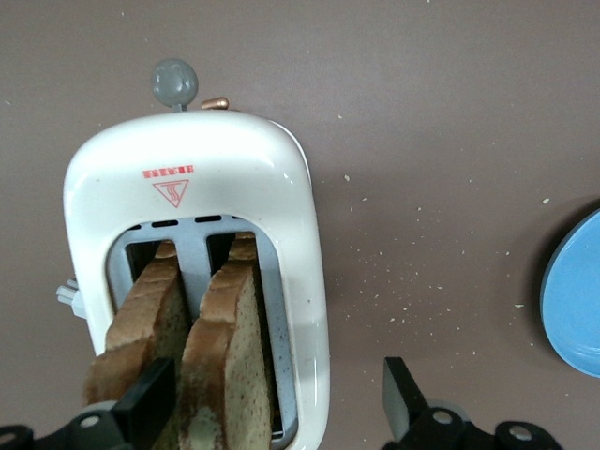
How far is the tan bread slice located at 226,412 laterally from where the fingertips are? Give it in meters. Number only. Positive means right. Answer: -0.017
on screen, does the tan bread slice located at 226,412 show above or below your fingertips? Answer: below
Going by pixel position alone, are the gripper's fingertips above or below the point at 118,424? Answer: above
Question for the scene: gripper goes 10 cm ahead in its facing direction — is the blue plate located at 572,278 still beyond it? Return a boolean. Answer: true
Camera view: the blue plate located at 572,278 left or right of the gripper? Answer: right
